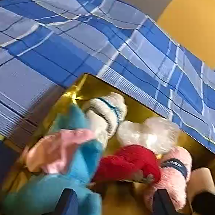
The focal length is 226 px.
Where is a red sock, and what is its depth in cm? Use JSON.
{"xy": [130, 164], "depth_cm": 23.5}
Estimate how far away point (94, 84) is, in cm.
33.0
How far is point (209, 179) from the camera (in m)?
0.318
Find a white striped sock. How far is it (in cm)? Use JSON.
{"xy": [104, 113], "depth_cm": 27.6}
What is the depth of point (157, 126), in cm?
28.9
